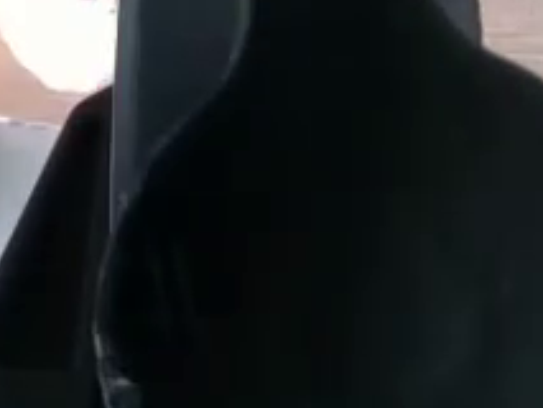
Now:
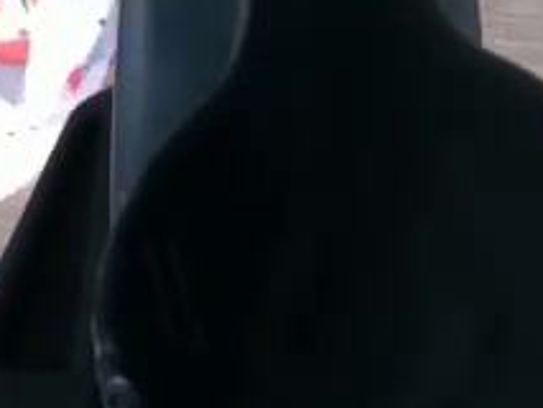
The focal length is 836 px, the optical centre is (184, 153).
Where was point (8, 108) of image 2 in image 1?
[93, 6]
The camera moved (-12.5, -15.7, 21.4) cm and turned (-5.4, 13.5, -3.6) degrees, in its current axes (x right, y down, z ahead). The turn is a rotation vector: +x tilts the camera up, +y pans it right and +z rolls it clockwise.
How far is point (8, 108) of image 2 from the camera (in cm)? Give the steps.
Match in image 1: (93, 6)
Lens distortion: small
Without the rotation = (93, 6) rotated by (5.4, -13.5, 3.6) degrees = (-107, -100)
Shift in y = -100 − 108 = -208 px
Pixels from centre = -100 − 153 = -253 px
Depth = (focal length × move down − pixels from centre × move ahead) ÷ shift = (836 × (-15.7) − (-253) × 21.4) ÷ (-208) = (-13125.2 − (-5414.2)) ÷ (-208) = -7711 ÷ (-208) = 37.1 cm
